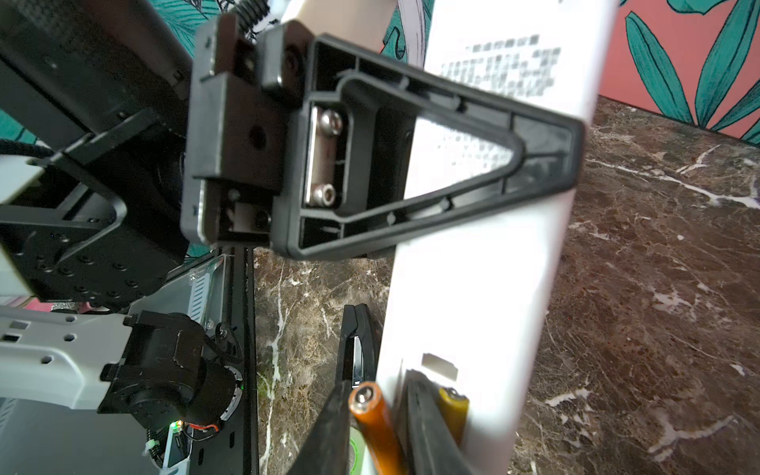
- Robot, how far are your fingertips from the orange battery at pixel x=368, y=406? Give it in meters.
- approximately 0.020 m
